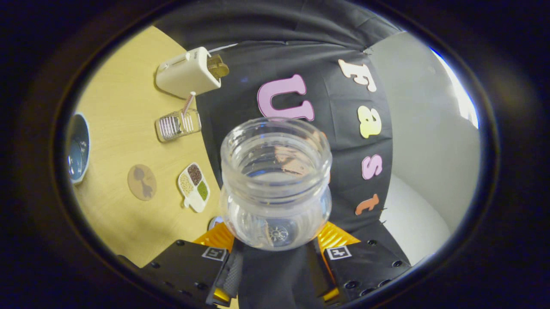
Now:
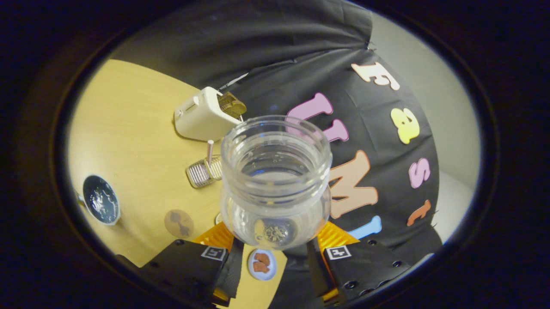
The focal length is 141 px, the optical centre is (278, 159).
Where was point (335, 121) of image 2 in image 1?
[305, 101]
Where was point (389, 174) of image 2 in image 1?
[343, 161]
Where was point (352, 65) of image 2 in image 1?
[339, 60]
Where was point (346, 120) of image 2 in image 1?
[315, 104]
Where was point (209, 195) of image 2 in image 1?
[175, 150]
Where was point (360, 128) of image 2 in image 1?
[326, 114]
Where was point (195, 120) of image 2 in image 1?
[178, 74]
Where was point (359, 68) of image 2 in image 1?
[344, 64]
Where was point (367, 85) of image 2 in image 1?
[346, 80]
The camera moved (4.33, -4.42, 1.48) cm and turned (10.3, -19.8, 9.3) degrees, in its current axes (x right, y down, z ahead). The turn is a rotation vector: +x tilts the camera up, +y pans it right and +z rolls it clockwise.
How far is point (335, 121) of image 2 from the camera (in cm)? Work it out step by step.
In image 1: (305, 101)
Lens distortion: too large to triangulate
Estimated depth ≈ 69.4 cm
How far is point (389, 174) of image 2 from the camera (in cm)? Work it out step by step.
In image 1: (343, 161)
Lens distortion: too large to triangulate
Estimated depth ≈ 59.3 cm
